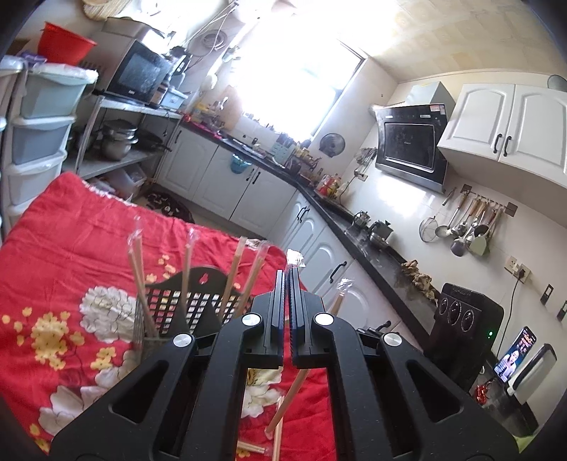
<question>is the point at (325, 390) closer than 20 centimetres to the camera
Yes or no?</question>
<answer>No</answer>
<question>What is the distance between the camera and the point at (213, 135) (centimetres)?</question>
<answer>173.3 centimetres</answer>
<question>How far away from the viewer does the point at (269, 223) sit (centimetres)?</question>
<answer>215.0 centimetres</answer>
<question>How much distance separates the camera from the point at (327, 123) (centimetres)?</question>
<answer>237.8 centimetres</answer>
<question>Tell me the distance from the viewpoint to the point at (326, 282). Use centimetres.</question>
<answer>103.8 centimetres</answer>
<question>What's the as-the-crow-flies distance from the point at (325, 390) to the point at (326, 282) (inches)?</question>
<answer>27.6 inches</answer>
